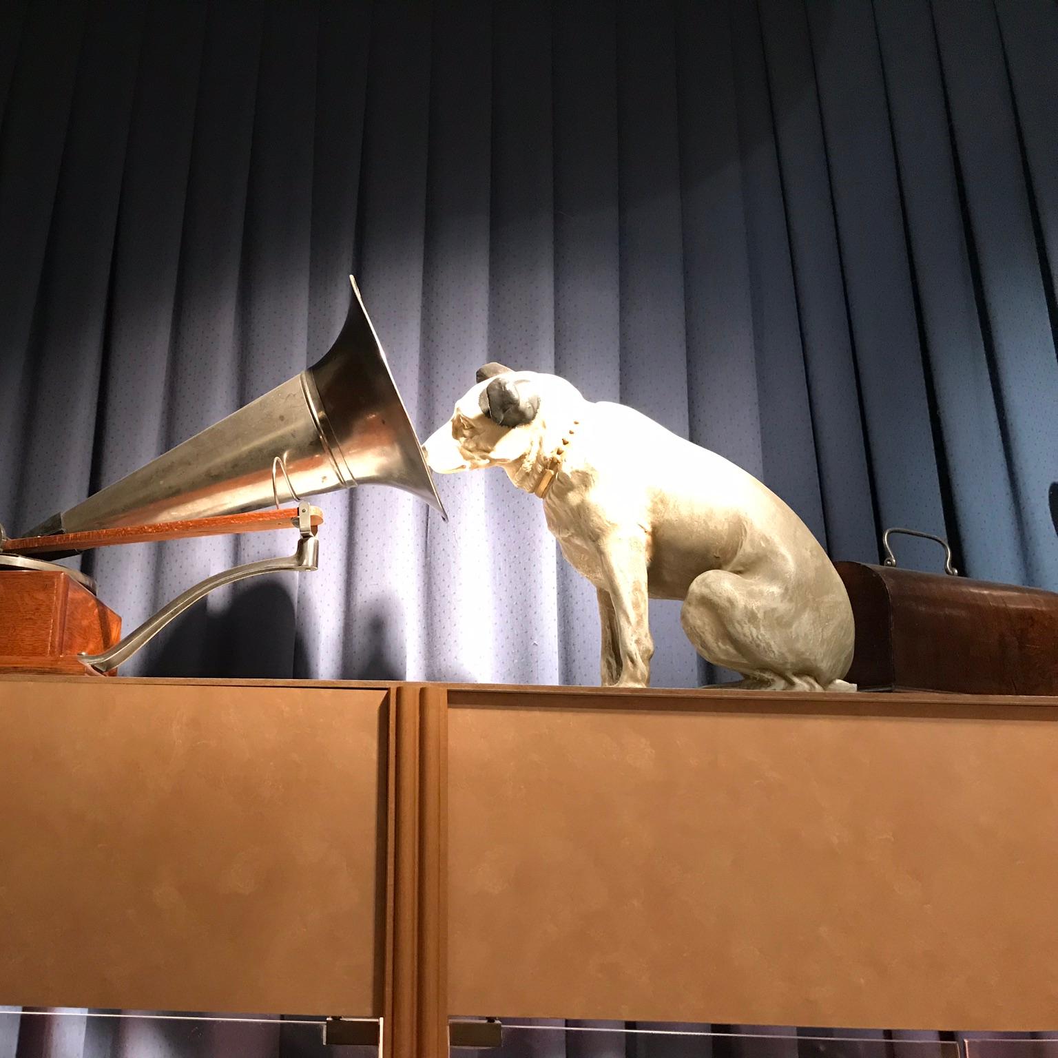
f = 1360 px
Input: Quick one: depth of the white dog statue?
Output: Around 1.36 metres.
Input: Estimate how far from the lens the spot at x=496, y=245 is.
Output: The camera is 1.88 metres from the spot at x=496, y=245.
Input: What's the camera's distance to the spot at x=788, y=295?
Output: Roughly 1.83 metres from the viewpoint.
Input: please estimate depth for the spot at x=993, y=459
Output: The depth is 1.72 metres.
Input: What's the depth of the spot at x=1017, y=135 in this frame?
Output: It's 1.87 metres away.
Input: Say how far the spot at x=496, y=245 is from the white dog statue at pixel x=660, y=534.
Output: Roughly 0.66 metres.
